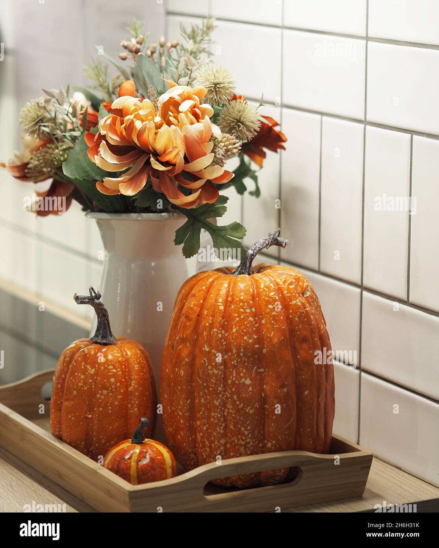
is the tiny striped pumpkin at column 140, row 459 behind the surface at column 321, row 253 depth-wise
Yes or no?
no
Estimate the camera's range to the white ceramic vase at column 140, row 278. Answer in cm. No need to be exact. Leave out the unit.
139
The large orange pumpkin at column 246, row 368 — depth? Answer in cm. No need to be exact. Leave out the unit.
121
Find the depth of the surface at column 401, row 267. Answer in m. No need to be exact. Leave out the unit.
1.33
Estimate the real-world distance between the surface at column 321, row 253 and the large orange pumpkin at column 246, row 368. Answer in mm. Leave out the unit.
301
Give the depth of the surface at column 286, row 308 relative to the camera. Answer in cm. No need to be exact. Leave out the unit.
123
